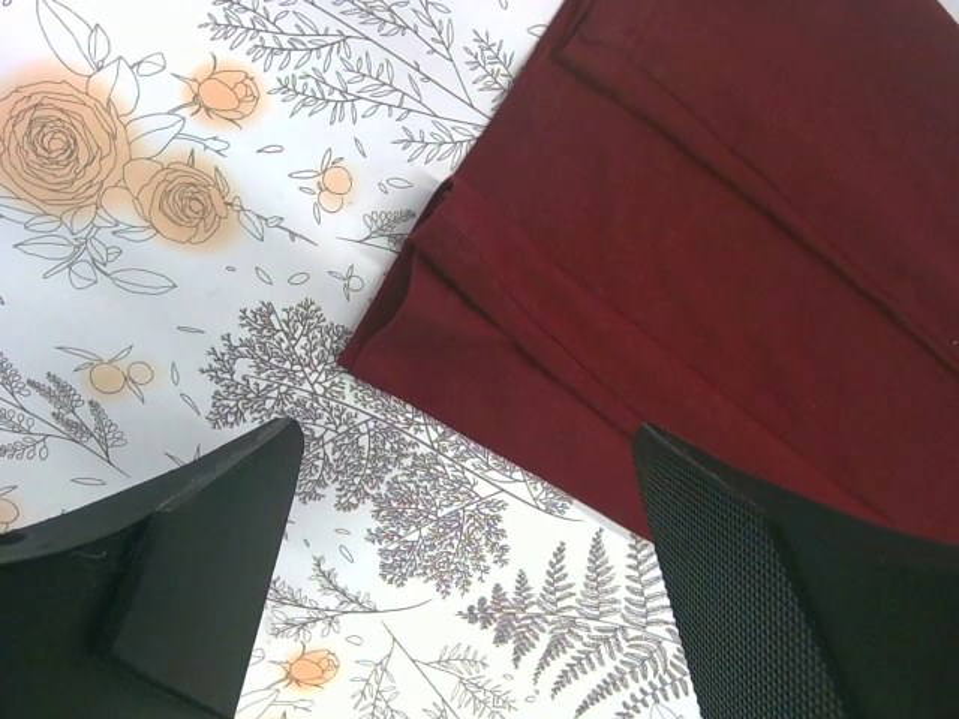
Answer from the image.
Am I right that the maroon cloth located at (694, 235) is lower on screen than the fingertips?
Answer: No.
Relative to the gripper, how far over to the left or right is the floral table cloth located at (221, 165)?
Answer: 8.3 cm left.
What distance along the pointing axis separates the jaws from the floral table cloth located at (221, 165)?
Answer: ~9.7 cm.
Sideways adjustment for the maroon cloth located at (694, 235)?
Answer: 9.2 cm right.
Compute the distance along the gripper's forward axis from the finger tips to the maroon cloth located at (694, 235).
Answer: ~11.0 cm.
